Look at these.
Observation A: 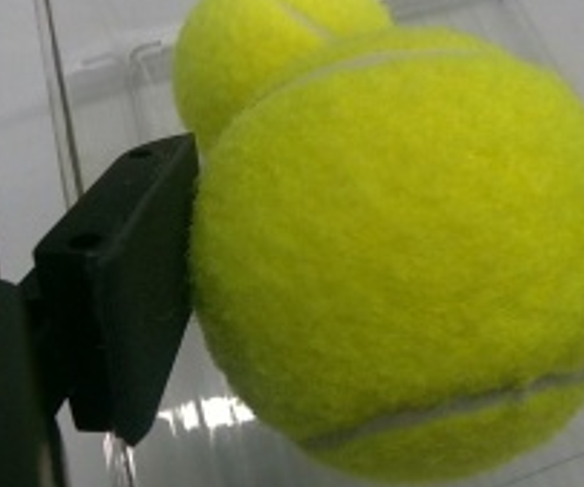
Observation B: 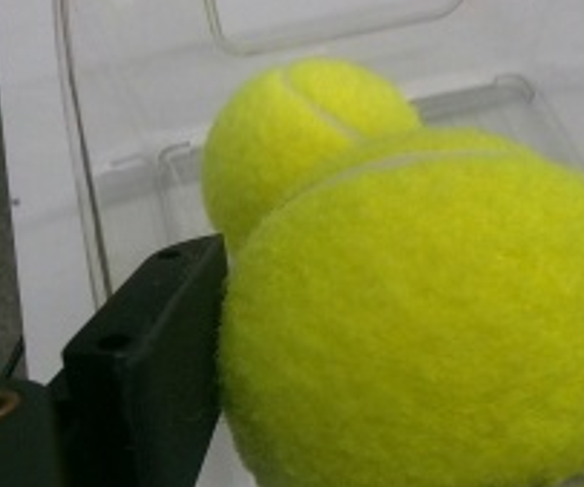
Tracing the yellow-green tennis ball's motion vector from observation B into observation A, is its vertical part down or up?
up
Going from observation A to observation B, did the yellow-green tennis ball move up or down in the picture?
down
